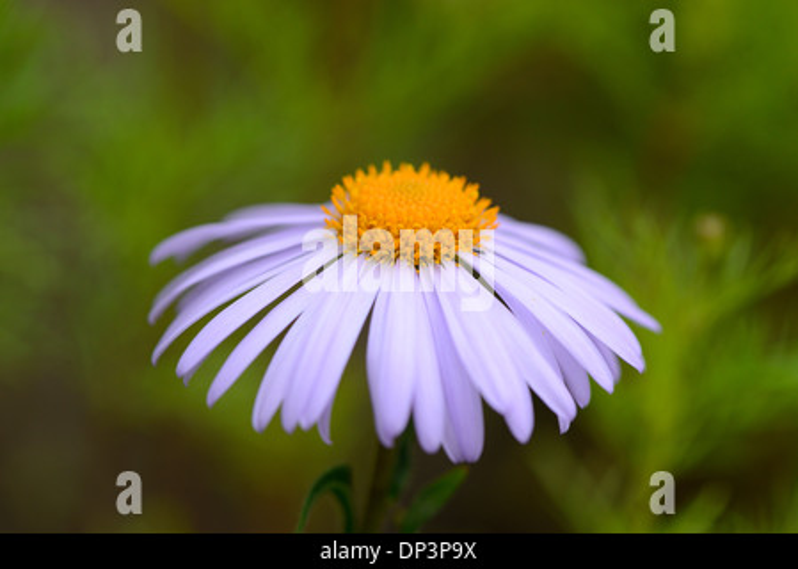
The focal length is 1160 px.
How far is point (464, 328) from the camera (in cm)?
9.4
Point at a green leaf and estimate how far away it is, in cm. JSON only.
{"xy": [336, 489], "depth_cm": 10.4}
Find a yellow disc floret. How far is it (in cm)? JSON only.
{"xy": [409, 214], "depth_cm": 10.5}
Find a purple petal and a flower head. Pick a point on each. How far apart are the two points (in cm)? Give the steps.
Purple petal: at (393, 358), depth: about 9.1 cm
Flower head: at (411, 303), depth: about 9.6 cm
Gap across the image: about 0.4 cm
Depth gap = 9.6 - 9.1 = 0.5 cm
Straight-line distance = sqrt(gap across the image^2 + depth gap^2) = sqrt(0.4^2 + 0.5^2) = 0.6 cm
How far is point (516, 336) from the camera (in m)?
0.095
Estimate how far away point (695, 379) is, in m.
0.138
